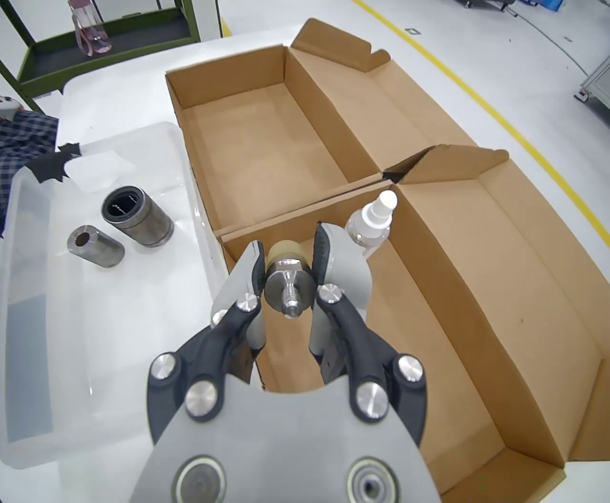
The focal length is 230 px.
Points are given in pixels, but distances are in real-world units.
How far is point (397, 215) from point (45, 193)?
1.700ft

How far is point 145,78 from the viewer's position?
1.490ft

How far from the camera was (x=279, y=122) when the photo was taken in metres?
0.397

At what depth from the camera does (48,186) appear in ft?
1.101

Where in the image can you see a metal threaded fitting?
(287, 282)

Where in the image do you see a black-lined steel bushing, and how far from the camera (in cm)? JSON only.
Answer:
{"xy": [136, 216], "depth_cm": 24.7}

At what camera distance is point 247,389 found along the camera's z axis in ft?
0.198

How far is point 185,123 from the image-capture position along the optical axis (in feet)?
1.200

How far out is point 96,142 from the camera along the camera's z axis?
250mm

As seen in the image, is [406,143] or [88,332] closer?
[88,332]

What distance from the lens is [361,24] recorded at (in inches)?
72.63

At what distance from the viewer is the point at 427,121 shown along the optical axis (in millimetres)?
421

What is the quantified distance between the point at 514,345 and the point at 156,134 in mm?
447

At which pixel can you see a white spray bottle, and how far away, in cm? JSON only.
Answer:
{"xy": [373, 220], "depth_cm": 18.7}

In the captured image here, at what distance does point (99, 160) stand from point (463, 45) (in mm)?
2872

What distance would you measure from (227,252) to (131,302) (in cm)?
14.6

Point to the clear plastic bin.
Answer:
[43,305]

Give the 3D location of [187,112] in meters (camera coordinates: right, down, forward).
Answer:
(-0.198, -0.241, 0.408)

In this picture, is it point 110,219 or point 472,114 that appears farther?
point 472,114

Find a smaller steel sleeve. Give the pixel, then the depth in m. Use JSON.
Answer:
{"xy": [94, 246], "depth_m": 0.256}

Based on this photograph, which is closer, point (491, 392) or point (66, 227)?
point (491, 392)

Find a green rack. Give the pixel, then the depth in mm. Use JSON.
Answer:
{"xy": [143, 26], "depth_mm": 861}

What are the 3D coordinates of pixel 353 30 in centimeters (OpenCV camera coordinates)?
(48.4, -177.7, 177.7)
